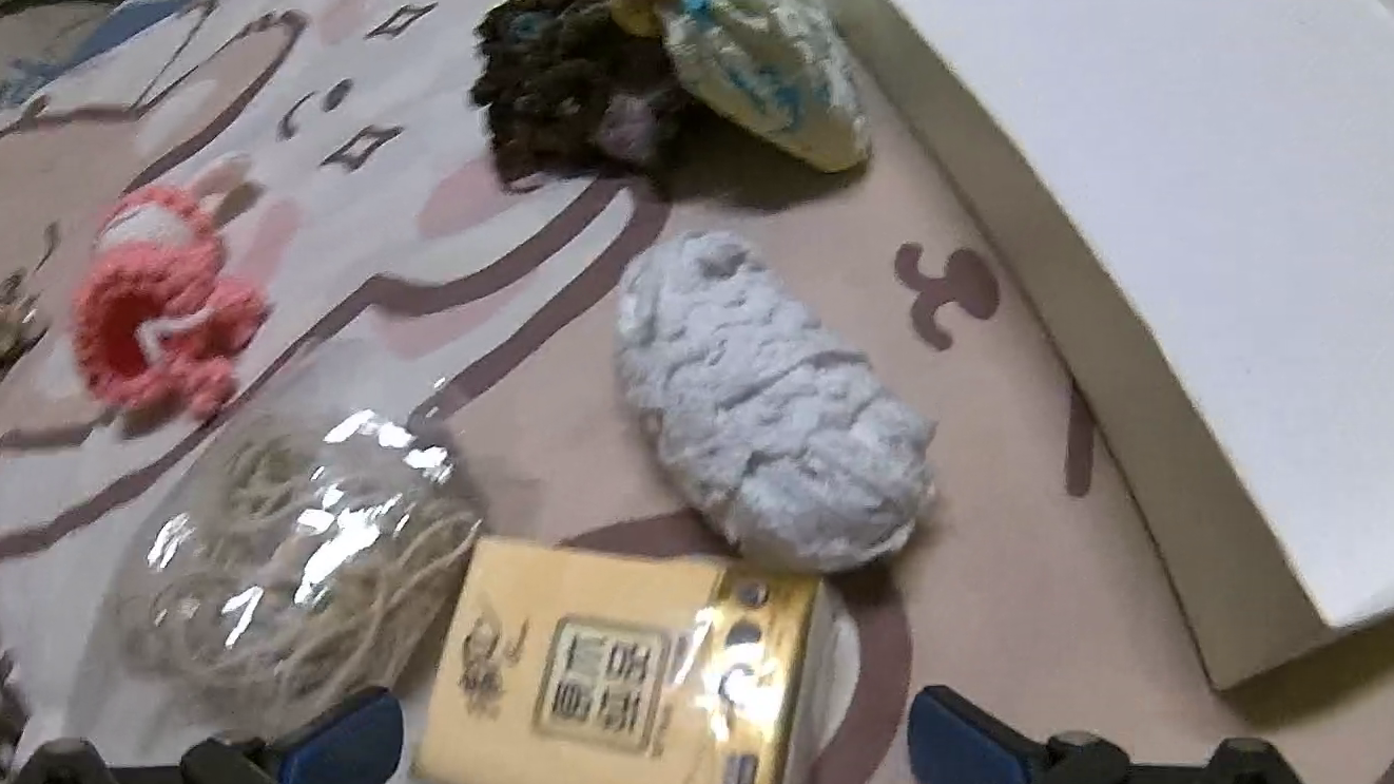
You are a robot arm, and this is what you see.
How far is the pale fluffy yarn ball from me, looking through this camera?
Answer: about 14.3cm
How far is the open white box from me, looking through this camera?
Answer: about 18.5cm
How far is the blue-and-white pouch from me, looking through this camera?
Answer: about 17.2cm
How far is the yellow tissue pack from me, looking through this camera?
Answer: about 14.2cm
